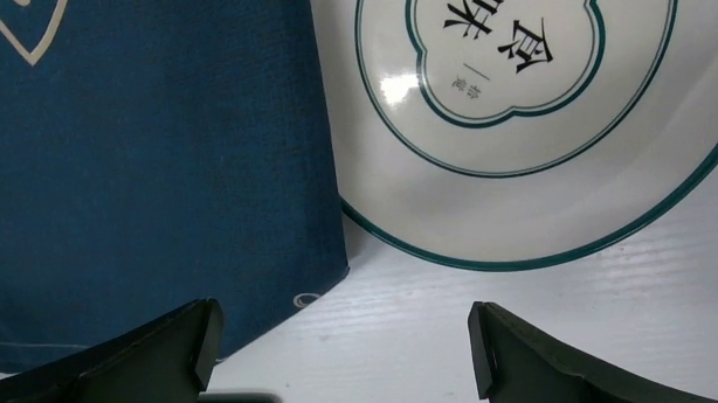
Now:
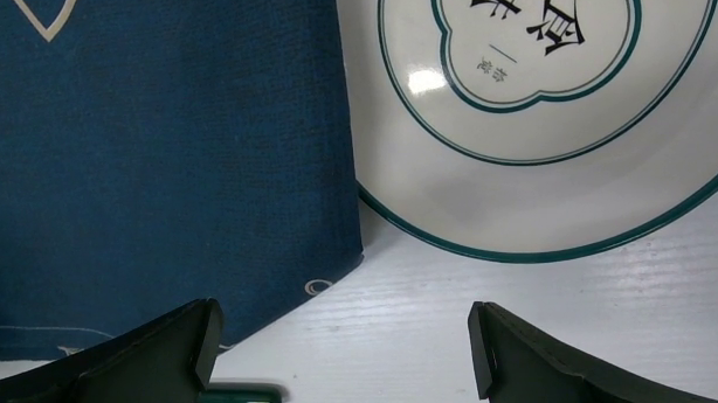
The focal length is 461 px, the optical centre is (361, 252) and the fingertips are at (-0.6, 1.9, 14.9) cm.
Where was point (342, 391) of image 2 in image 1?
[333, 398]
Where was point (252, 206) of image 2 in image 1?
[238, 224]
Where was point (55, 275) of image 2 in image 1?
[46, 292]
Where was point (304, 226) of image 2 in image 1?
[290, 242]
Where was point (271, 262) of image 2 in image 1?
[260, 277]
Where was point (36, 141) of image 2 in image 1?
[23, 163]
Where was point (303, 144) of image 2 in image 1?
[286, 164]
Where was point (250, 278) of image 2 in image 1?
[239, 294]
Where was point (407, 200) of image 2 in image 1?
[389, 213]
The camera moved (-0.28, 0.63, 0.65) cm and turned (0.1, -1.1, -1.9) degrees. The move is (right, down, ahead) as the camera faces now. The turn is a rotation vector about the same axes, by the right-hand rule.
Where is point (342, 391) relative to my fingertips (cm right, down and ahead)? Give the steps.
Same point in image 1: (333, 398)
Lens distortion: small
Without the rotation = (333, 398) rotated by (-0.1, 1.1, 1.9) degrees = (337, 398)
Parallax in y = 398 - 391 = 7 px, too small to triangulate
Depth by eye ≈ 27.0 cm
Right of the camera = (x - centre x) * depth / focal length = (342 - 361) * 27.0 / 461 = -1.1 cm
Down from the camera = (y - centre y) * depth / focal length = (391 - 252) * 27.0 / 461 = 8.1 cm
From the fingertips = (right, down, depth) - fingertips = (-1.1, 8.1, 27.0) - (-0.6, 1.9, 14.9) = (-0.5, 6.2, 12.1) cm
Would the fingertips close on that exact spot? no
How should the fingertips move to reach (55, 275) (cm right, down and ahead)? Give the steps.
Same point in image 1: (46, 292)
Lens distortion: small
Without the rotation = (46, 292) rotated by (-0.1, 1.1, 1.9) degrees = (58, 282)
Parallax in y = 282 - 275 = 7 px, too small to triangulate
Depth by eye ≈ 30.2 cm
Right of the camera ≈ -20.3 cm
Down from the camera ≈ 1.5 cm
From the fingertips = (right, down, depth) - fingertips = (-20.3, 1.5, 30.2) - (-0.6, 1.9, 14.9) = (-19.7, -0.4, 15.3) cm
Would the fingertips close on that exact spot? no
